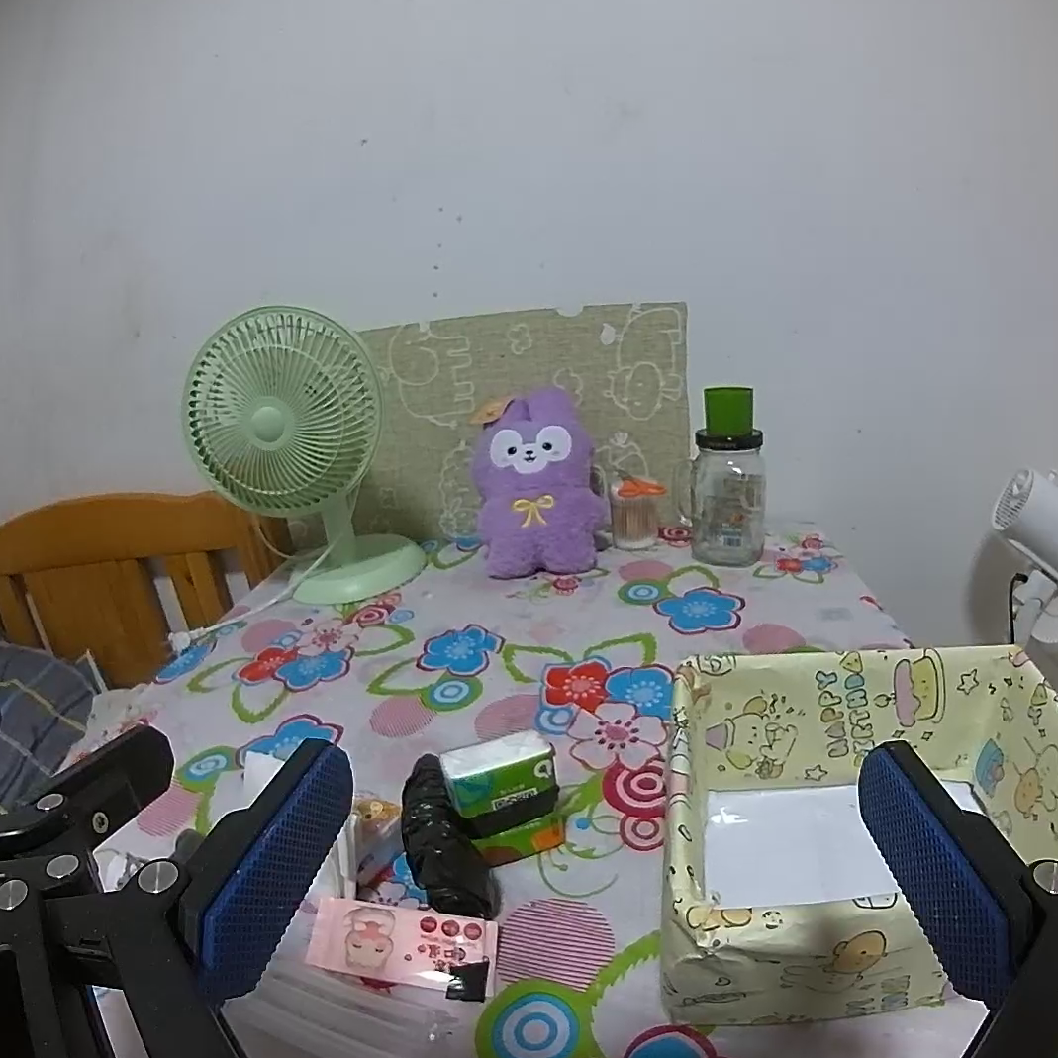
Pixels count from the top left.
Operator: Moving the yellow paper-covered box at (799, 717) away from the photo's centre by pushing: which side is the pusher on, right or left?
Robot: left
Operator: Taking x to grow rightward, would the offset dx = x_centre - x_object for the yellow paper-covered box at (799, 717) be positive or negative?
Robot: negative
